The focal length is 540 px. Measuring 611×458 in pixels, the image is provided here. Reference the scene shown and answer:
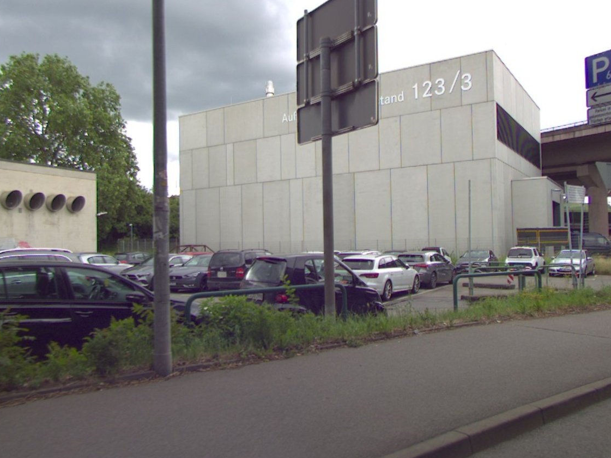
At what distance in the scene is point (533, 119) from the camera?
188ft

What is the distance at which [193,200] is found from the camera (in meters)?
59.5

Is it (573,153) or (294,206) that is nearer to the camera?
(294,206)

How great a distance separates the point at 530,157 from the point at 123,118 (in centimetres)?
3915

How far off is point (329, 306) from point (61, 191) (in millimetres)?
30901

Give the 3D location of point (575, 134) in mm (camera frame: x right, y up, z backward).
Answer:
(29375, 9956, -61152)

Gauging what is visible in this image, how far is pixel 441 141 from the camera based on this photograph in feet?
148

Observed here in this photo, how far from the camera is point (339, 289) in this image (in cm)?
950

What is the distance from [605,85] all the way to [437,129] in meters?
39.2

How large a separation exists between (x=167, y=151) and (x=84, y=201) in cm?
3239

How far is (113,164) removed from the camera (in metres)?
47.8

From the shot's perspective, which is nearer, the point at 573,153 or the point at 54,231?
the point at 54,231

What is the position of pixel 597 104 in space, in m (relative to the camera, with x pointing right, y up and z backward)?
(3.80, 1.57, -7.34)

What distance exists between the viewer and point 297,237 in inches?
2059

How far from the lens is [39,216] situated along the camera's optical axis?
32680 mm

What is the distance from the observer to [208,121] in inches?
2304

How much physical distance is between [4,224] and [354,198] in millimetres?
28861

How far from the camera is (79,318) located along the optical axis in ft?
21.8

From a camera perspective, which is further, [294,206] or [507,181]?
[294,206]

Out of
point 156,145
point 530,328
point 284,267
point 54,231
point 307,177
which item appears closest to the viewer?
point 156,145

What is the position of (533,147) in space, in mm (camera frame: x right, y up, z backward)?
(23375, 8049, -57285)

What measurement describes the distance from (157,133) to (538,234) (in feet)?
128

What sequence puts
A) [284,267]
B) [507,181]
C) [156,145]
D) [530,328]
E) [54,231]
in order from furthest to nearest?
1. [507,181]
2. [54,231]
3. [530,328]
4. [284,267]
5. [156,145]
